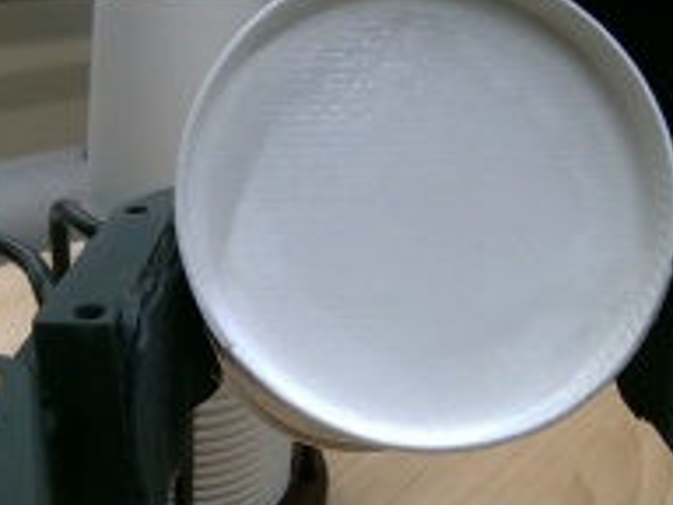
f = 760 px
In this photo, does the spot at pixel column 155, row 82 lie less than 15 centimeters from the point the shot was taken from? (Y/N) N
Let me know the depth of the spot at pixel column 429, row 289. In cm, please. Number only. 9
From the viewpoint of this shot, is the spot at pixel column 345, row 268 under 4 centimeters away? (Y/N) N
